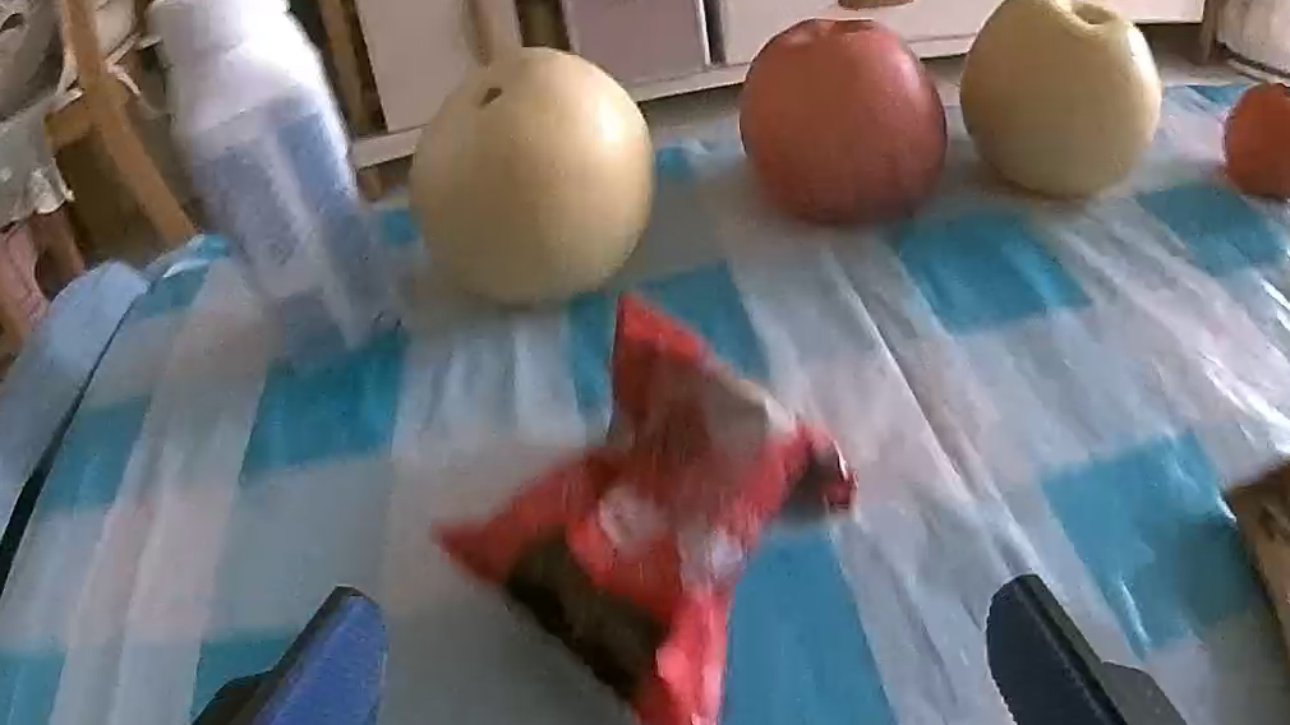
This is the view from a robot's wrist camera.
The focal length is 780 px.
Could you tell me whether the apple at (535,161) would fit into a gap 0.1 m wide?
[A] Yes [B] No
[A]
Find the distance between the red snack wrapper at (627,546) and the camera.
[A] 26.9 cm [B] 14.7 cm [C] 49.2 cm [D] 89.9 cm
[B]
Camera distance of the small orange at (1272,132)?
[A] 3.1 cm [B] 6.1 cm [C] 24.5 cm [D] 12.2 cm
[C]
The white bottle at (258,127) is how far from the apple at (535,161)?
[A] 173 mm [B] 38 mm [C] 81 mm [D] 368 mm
[C]
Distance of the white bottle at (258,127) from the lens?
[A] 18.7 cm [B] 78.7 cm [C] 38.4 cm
[A]
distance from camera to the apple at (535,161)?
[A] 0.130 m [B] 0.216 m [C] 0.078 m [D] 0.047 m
[B]
